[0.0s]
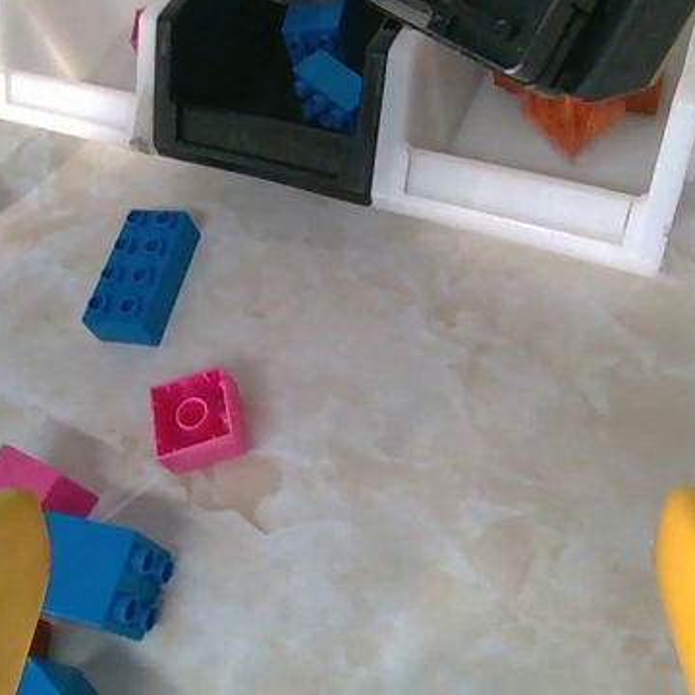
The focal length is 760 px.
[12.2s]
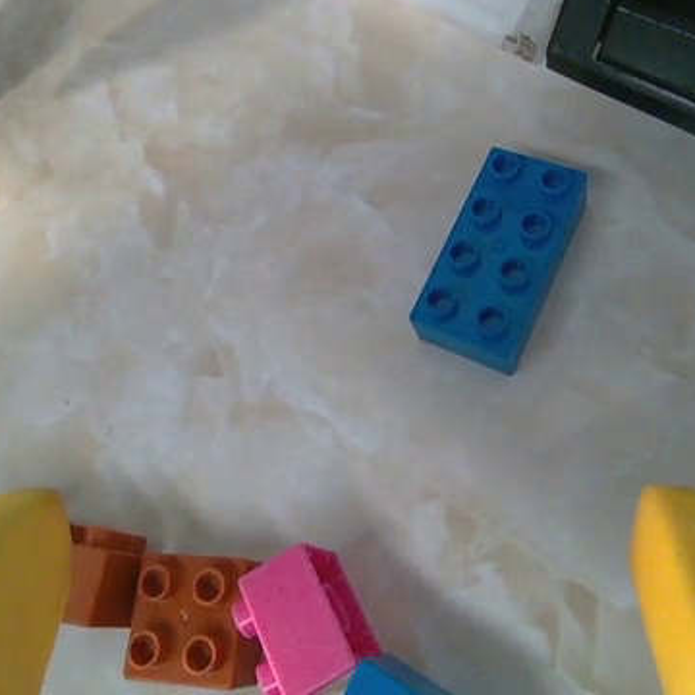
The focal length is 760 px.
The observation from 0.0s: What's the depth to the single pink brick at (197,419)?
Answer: 30.4 cm
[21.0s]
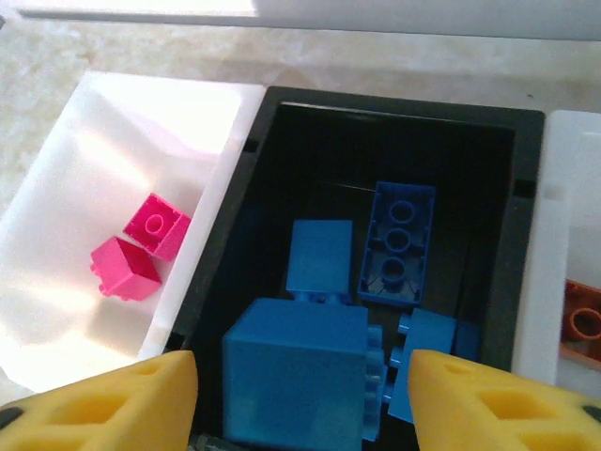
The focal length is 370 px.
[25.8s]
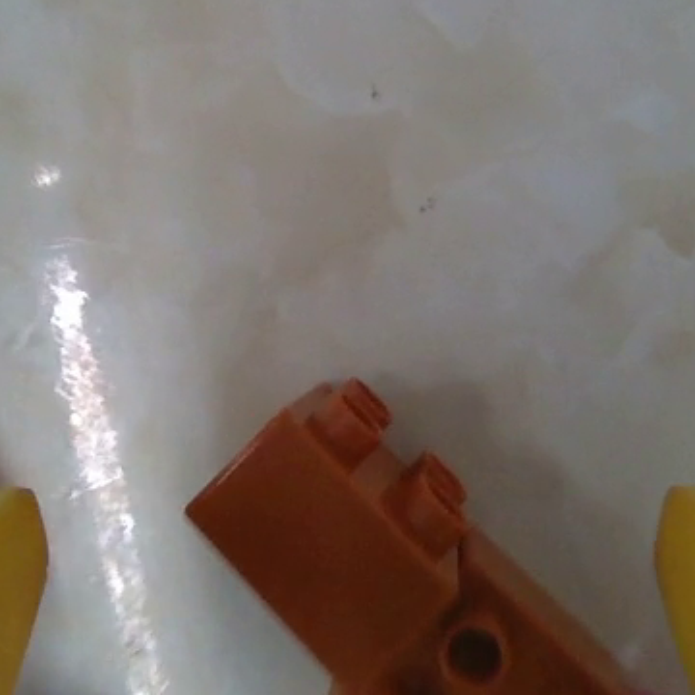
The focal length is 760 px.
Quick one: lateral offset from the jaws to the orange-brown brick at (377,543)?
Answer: Right by 0.3 cm
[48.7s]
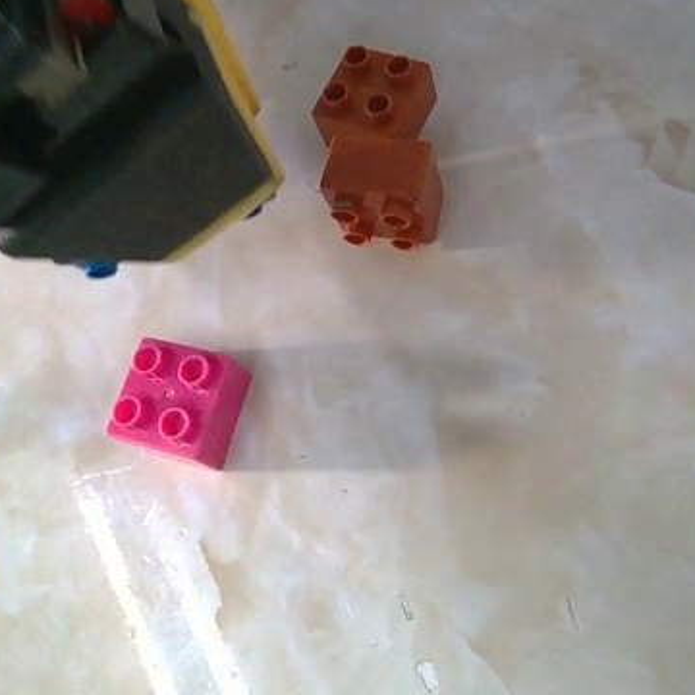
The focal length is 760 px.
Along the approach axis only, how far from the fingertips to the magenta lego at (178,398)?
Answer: 11.4 cm
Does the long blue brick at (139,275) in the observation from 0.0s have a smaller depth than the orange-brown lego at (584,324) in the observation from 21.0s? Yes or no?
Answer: No
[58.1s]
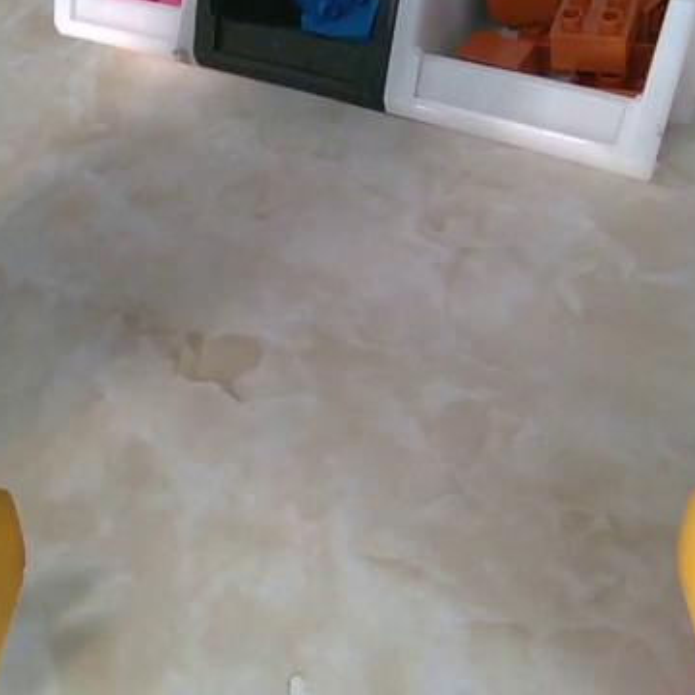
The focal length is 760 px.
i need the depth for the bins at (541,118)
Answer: 30.4 cm
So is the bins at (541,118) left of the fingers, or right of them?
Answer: Right
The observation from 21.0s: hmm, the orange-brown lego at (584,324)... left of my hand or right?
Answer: Right
